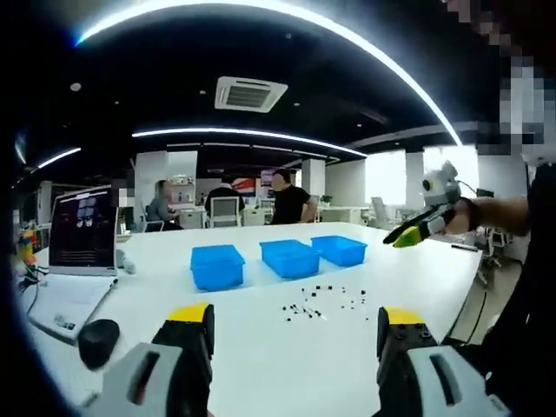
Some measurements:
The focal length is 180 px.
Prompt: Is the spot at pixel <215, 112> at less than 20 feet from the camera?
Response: yes

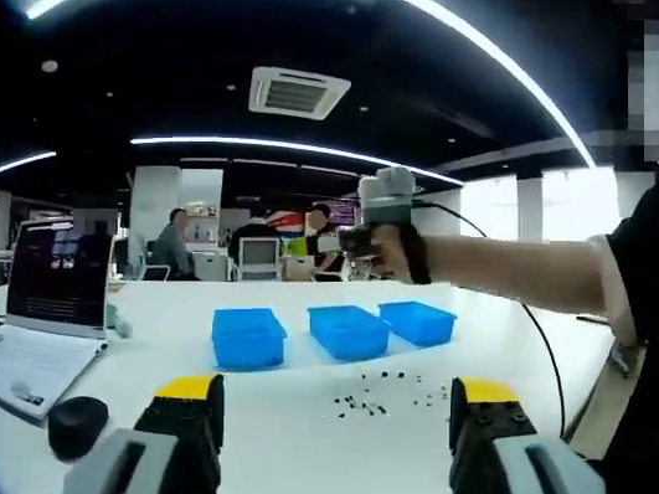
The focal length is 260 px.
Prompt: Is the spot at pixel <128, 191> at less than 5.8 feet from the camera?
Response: no

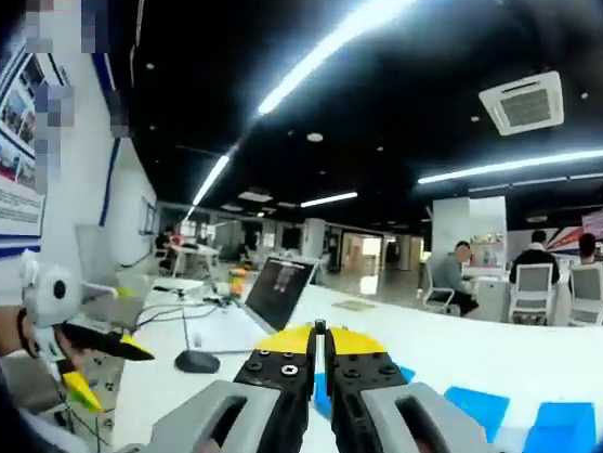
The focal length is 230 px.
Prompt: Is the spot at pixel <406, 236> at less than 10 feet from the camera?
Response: no

